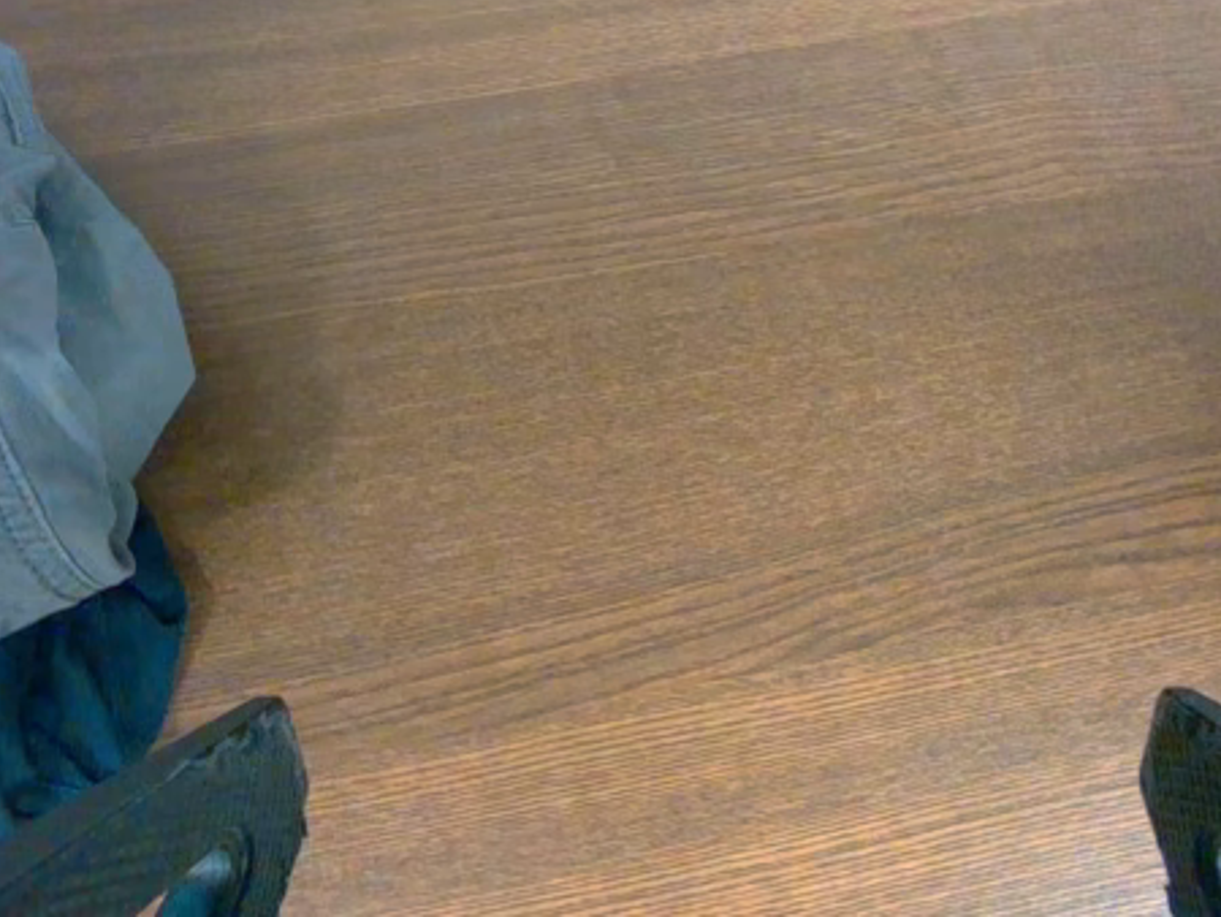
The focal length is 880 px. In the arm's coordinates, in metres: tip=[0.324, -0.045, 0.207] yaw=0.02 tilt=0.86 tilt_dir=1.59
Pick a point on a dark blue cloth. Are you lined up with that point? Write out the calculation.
Dark blue cloth: at (23, 714)
Spot straight below the gripper: (729, 782)
Gap right in the picture ~ -0.219 m
Gap up in the picture ~ 0.016 m
Picture right, in the arm's axes = (cos(yaw), sin(yaw)) = (cos(0.02), sin(0.02)) = (1.000, 0.020)
Picture up, in the arm's axes = (-sin(yaw), cos(yaw)) = (-0.020, 1.000)
Move = gap right * picture right + gap up * picture up = -0.219 * (1.000, 0.020) + 0.016 * (-0.020, 1.000) = (-0.219, 0.012) m
Target = tip + move = (0.324, -0.045) + (-0.219, 0.012) = (0.105, -0.033) m
Length of the move = sqrt((-0.219)**2 + 0.012**2) = 0.219 m
Lined up (within 0.02 m)? 0.219 >= 0.02, so no
